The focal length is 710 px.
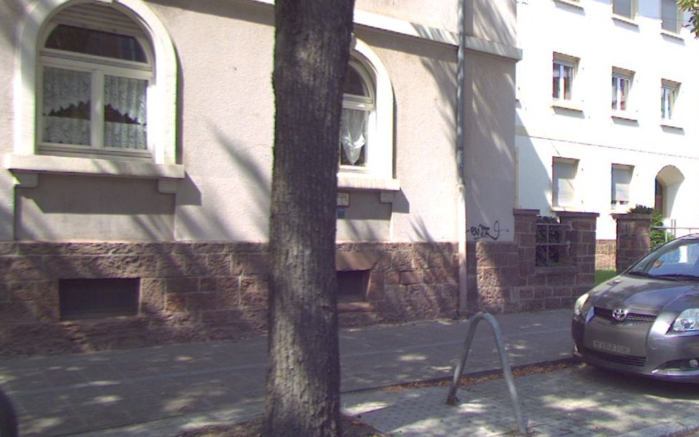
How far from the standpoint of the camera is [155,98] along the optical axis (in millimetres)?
8555

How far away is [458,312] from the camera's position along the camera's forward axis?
34.5 ft

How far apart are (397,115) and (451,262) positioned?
2.23m

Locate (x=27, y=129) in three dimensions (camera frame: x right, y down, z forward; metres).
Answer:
(-3.20, -0.86, 7.72)

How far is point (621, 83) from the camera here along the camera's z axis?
22151 mm

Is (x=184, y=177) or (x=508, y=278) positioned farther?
(x=508, y=278)

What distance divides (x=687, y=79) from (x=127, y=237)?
852 inches

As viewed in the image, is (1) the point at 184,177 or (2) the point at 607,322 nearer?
(2) the point at 607,322

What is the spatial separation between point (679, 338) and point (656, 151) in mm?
18480

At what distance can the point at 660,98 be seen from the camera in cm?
2292

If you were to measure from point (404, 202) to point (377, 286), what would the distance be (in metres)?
1.23

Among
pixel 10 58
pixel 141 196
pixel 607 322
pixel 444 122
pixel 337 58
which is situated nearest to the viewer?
pixel 337 58

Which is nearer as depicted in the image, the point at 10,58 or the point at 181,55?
the point at 10,58

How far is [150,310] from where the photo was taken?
8.31 metres

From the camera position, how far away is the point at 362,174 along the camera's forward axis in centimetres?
970

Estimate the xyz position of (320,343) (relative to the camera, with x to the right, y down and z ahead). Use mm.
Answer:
(-306, 1366, 8209)

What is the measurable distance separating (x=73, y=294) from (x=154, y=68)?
2594 mm

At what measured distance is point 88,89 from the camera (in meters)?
8.26

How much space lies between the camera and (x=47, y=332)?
306 inches

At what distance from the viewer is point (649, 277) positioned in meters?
6.89

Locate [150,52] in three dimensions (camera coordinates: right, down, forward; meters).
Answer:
(-2.22, -1.82, 8.55)

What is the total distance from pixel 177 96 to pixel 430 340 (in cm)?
396

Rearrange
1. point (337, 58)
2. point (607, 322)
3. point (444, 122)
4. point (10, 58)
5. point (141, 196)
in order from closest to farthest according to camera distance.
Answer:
point (337, 58)
point (607, 322)
point (10, 58)
point (141, 196)
point (444, 122)
